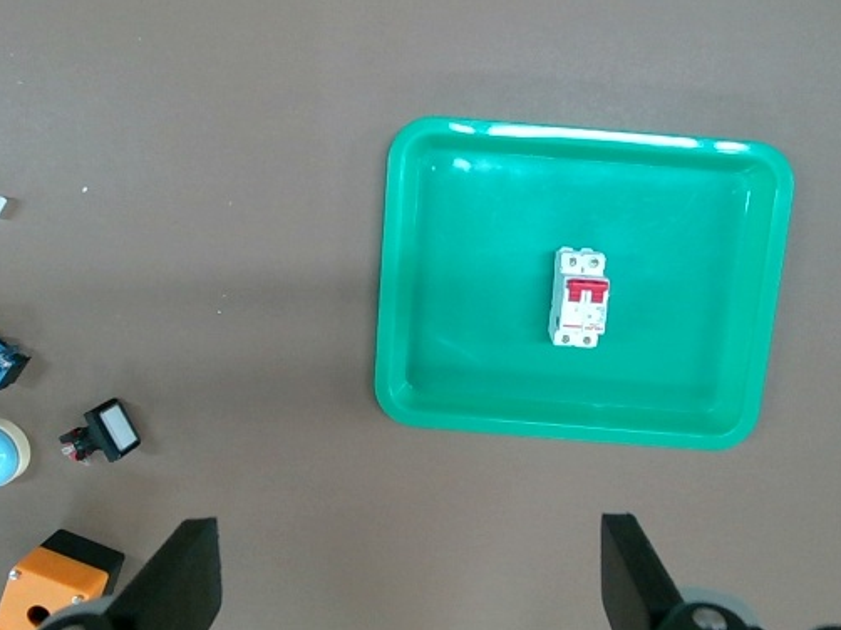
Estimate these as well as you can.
> Find the true width of the green tray at <407, 289>.
13.1 in
> camera to the circuit breaker at <580, 297> distance pls
19.7 in
> Need depth of the green tray at <407, 289> from the camera.
22.2 in
